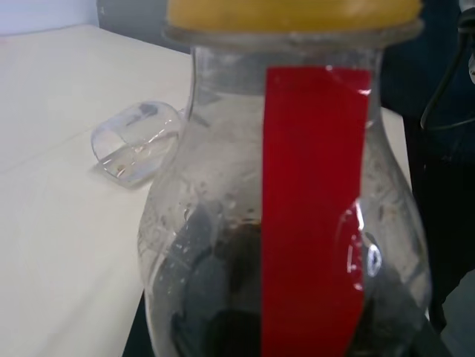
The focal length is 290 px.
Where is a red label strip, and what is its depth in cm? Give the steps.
Position in the image: (312, 208)
Endpoints: (262, 210), (357, 213)
Span in the image = √((357 - 262)² + (213 - 210)²) = 95 px
Actual span ≈ 2.4 cm
Depth = focal length × actual span / span in the image = 290 × 2.4 / 95 = 7.3 cm
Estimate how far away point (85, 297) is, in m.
0.197
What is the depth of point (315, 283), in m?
0.061
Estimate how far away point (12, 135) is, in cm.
33.0
